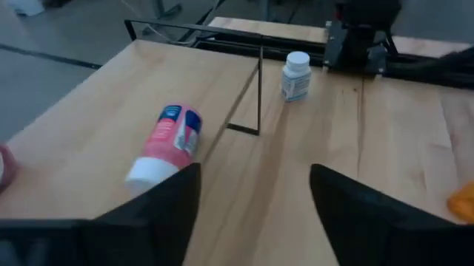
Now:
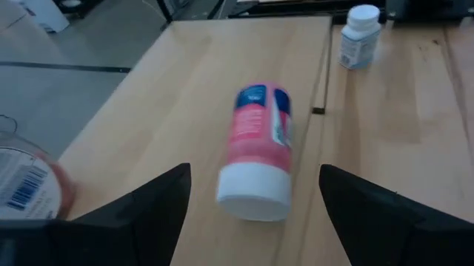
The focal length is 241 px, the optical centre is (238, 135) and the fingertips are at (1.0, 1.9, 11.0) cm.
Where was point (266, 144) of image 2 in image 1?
[168, 147]
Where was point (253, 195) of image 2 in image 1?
[142, 178]
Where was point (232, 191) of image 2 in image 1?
[134, 175]
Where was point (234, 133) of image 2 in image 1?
[151, 137]
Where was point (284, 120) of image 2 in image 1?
[188, 133]
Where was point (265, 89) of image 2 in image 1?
[180, 109]
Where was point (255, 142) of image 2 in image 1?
[160, 144]
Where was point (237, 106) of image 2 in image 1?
[160, 118]
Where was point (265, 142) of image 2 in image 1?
[167, 146]
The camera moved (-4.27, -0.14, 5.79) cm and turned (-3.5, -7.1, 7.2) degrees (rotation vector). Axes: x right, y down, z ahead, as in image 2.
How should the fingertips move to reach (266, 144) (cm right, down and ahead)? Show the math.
In image 1: (168, 147)
Lens distortion: small
Corrected for the turn = (168, 147) rotated by (3.5, 7.1, -7.2) degrees = (201, 139)
Disparity in x = 201 - 266 = -65 px
Pixels from centre = 201 - 238 = -37 px
Depth = (focal length * move right - pixels from centre * move ahead) / disparity = (241 * (-4.27) - (-37) * 5.79) / (-65) = (-1029.07 - (-214.23)) / (-65) = -814.84 / (-65) = 12.5 cm
Right of the camera = (x - centre x) * depth / focal length = (266 - 238) * 12.5 / 241 = 1.5 cm
Down from the camera = (y - centre y) * depth / focal length = (144 - 135) * 12.5 / 241 = 0.5 cm
From the fingertips = (right, down, depth) - fingertips = (1.5, 0.5, 12.5) - (1.0, 1.9, 11.0) = (0.5, -1.4, 1.5) cm
Between the fingers? no
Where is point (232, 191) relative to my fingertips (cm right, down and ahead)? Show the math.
In image 1: (134, 175)
Lens distortion: small
Corrected for the turn = (134, 175) rotated by (3.5, 7.1, -7.2) degrees = (173, 169)
Disparity in x = 173 - 232 = -59 px
Pixels from centre = 173 - 238 = -65 px
Depth = (focal length * move right - pixels from centre * move ahead) / disparity = (241 * (-4.27) - (-65) * 5.79) / (-59) = (-1029.07 - (-376.35)) / (-59) = -652.72 / (-59) = 11.1 cm
Right of the camera = (x - centre x) * depth / focal length = (232 - 238) * 11.1 / 241 = -0.3 cm
Down from the camera = (y - centre y) * depth / focal length = (191 - 135) * 11.1 / 241 = 2.6 cm
From the fingertips = (right, down, depth) - fingertips = (-0.3, 2.6, 11.1) - (1.0, 1.9, 11.0) = (-1.3, 0.7, 0.1) cm
Between the fingers? yes
